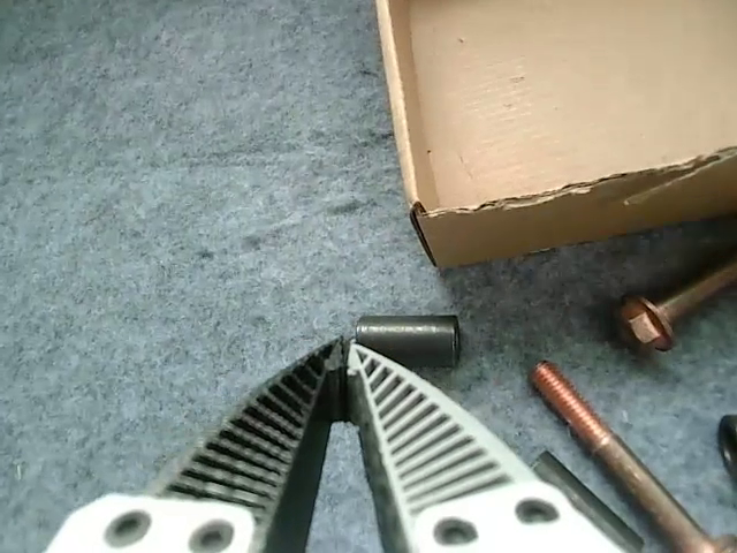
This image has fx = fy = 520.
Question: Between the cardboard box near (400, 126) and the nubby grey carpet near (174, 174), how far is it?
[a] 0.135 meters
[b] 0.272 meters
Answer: a

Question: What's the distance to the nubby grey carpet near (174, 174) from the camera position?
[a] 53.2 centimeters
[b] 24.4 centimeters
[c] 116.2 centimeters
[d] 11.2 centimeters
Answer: b

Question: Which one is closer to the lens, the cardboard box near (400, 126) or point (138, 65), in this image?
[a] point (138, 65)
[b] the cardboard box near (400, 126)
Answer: b

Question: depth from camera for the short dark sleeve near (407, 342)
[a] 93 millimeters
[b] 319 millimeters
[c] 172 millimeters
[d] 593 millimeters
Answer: c

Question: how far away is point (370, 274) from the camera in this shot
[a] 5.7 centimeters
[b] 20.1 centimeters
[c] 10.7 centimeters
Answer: b

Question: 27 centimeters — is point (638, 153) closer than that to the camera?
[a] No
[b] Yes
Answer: b

